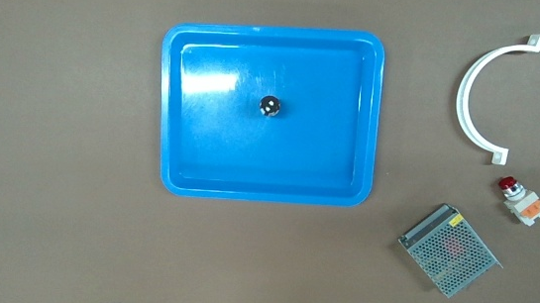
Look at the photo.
<question>Does the width of the blue tray @ <304, 154> exceed 220mm? Answer yes or no.</question>
<answer>yes</answer>
